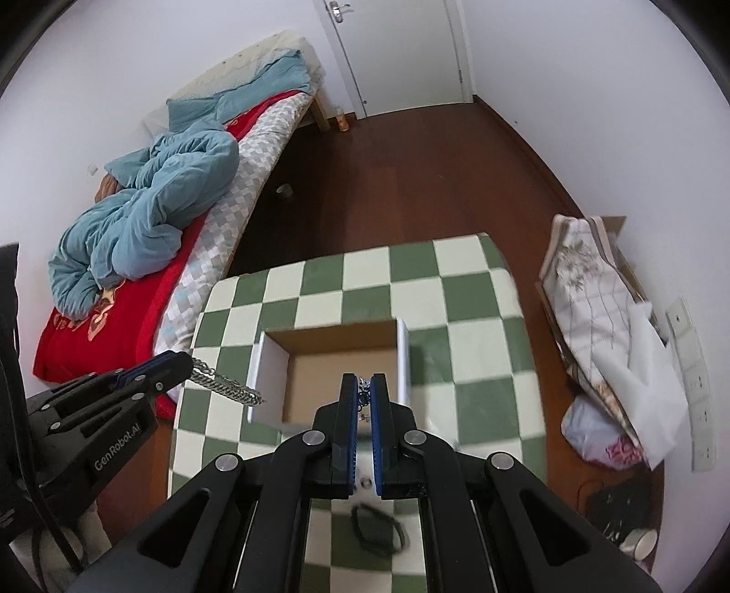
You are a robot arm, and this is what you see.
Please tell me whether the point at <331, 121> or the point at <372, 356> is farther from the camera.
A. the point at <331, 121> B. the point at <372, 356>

A. the point at <331, 121>

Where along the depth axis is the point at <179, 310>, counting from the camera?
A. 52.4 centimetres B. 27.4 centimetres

A. 52.4 centimetres

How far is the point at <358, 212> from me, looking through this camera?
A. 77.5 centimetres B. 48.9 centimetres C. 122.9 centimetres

C. 122.9 centimetres

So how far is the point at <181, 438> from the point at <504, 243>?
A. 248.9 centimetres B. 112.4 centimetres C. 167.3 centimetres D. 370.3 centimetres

B. 112.4 centimetres

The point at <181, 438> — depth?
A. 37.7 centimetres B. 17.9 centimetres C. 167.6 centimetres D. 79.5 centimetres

A. 37.7 centimetres

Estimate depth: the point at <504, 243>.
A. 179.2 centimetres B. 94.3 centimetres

B. 94.3 centimetres

